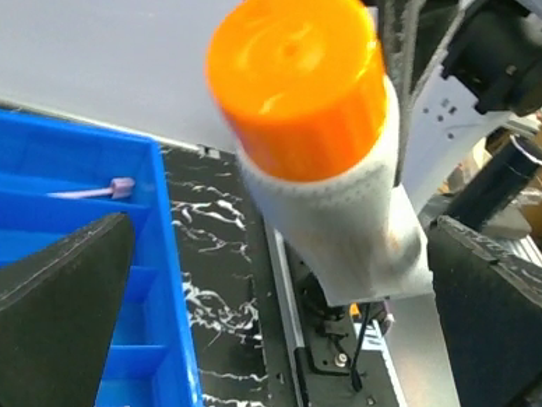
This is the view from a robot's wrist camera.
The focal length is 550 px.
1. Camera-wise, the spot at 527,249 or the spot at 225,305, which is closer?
spot at 225,305
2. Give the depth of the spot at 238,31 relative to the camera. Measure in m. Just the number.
0.084
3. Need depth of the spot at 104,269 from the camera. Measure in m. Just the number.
0.131
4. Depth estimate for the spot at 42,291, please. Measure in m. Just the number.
0.098
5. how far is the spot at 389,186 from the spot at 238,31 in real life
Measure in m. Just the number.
0.045
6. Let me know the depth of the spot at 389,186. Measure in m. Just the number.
0.108
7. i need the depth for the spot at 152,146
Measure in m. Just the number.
0.634
